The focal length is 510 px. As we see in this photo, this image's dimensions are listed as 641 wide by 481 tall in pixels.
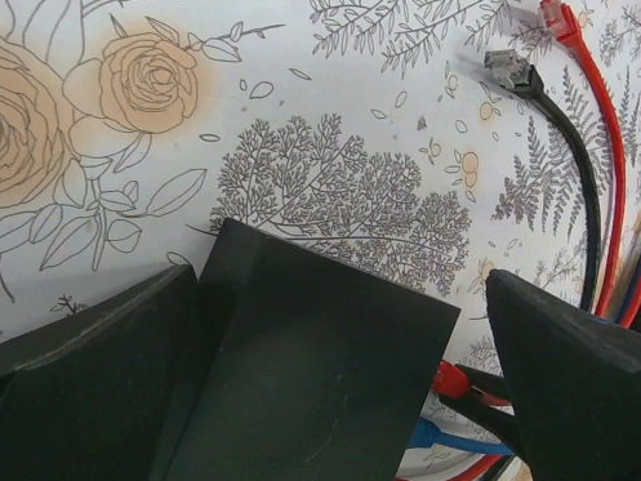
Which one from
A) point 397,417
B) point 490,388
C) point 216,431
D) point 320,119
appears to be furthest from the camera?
point 490,388

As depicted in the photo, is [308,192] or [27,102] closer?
[27,102]

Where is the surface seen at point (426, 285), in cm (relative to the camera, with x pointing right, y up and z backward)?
(4.7, -2.0, -22.4)

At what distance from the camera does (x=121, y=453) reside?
4.22 inches

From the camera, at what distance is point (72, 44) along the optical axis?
0.122m

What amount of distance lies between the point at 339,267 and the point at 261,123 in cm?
5.1

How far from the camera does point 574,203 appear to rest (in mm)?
288

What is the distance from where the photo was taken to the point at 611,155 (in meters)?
0.301

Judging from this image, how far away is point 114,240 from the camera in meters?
0.140

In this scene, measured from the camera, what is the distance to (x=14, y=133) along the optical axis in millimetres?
120

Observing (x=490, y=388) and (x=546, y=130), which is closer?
(x=490, y=388)

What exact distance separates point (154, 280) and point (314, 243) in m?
0.064

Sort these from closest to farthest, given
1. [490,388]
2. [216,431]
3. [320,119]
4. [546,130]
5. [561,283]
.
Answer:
[216,431] < [320,119] < [490,388] < [546,130] < [561,283]

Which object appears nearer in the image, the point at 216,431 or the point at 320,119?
the point at 216,431

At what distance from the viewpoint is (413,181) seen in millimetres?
203

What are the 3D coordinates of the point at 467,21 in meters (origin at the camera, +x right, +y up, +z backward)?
(0.060, 0.089, -0.200)

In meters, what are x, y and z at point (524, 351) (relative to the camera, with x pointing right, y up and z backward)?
(0.048, -0.026, -0.119)

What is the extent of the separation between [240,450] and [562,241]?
225mm

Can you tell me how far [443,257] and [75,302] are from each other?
0.491 ft

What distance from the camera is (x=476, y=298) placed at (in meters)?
0.250

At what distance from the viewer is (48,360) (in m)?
0.082

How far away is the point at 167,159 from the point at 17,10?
4.8 centimetres

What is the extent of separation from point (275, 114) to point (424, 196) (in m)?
0.080
